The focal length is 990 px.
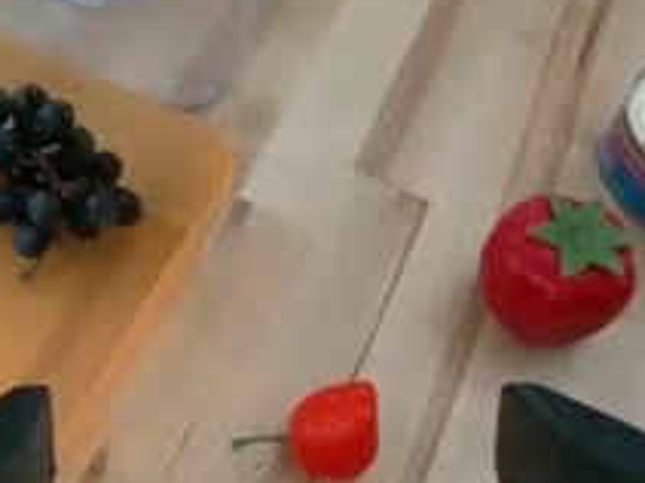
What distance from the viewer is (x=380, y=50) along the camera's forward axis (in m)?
0.564

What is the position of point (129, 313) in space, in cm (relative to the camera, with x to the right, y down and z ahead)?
(-8.9, 3.3, 44.6)

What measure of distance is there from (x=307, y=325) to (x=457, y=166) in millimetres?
127

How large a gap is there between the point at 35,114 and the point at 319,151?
0.154 meters

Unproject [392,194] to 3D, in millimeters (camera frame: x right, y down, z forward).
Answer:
(33, -24, 510)

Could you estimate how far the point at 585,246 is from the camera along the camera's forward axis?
0.438 metres

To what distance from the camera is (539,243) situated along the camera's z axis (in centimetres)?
44.0

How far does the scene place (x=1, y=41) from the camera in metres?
0.443

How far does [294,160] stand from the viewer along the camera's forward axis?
511 millimetres

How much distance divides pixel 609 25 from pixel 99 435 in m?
0.387

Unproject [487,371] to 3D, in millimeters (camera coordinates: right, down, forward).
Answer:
(73, 59, 467)

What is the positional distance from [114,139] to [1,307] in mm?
94

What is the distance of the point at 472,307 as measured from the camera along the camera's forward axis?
0.484 meters

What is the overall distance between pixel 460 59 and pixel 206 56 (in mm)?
143

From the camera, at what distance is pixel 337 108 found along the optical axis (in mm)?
536

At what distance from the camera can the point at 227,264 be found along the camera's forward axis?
47.1cm

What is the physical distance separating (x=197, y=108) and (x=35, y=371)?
0.555 feet

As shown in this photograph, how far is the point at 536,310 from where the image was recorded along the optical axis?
442 millimetres
